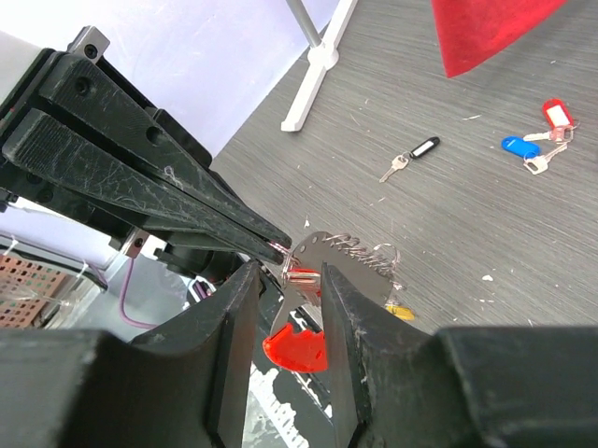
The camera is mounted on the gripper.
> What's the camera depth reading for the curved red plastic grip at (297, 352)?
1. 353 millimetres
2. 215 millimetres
2
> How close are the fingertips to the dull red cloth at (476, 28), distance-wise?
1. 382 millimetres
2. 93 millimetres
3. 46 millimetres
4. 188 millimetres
1
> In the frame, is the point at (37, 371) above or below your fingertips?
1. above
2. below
2
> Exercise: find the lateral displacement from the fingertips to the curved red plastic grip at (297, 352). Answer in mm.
Right 4 millimetres.
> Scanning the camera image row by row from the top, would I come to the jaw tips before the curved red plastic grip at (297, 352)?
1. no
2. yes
2
